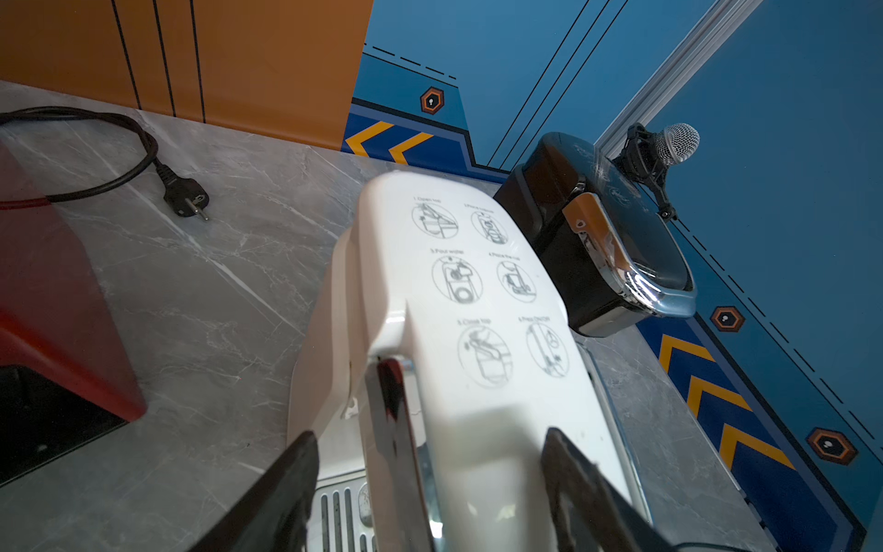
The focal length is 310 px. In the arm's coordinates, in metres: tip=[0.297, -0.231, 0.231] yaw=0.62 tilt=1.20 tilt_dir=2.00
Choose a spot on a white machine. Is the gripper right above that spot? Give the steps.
White machine: pixel (439, 336)
Where the gripper would land: (431, 445)
Gap right in the picture ~ 0.000 m
Gap up in the picture ~ 0.032 m
Picture right, in the arm's axes = (cos(yaw), sin(yaw)) = (cos(0.62), sin(0.62)) = (0.814, 0.581)
Picture up, in the arm's axes = (-sin(yaw), cos(yaw)) = (-0.581, 0.814)
Move = gap right * picture right + gap up * picture up = 0.000 * (0.814, 0.581) + 0.032 * (-0.581, 0.814) = (-0.019, 0.026) m
New position = tip + move = (0.297, -0.231) + (-0.019, 0.026) = (0.278, -0.205) m
Distance to move = sqrt((-0.019)**2 + 0.026**2) = 0.032 m
Lined up (within 0.02 m)? 0.032 >= 0.02, so no
